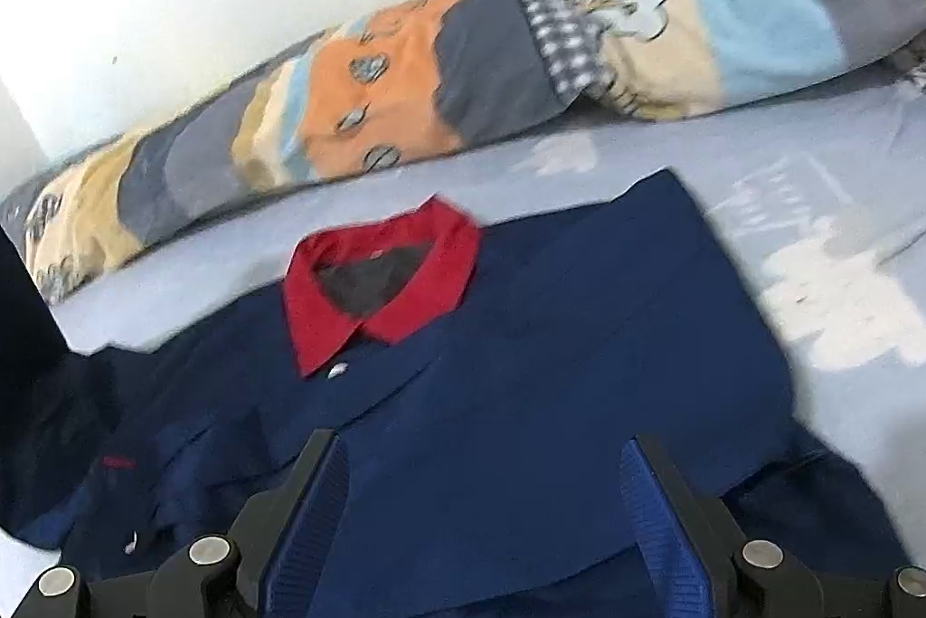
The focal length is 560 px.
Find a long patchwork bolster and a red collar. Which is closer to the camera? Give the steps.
Long patchwork bolster: pixel (583, 34), depth ≈ 48.4 cm
Red collar: pixel (384, 280), depth ≈ 43.7 cm
Comparison: 43.7 < 48.4
Answer: red collar
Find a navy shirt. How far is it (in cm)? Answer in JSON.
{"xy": [546, 387], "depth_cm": 29.8}
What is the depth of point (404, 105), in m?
0.549
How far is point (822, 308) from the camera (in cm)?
27.1
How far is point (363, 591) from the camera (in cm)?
23.2
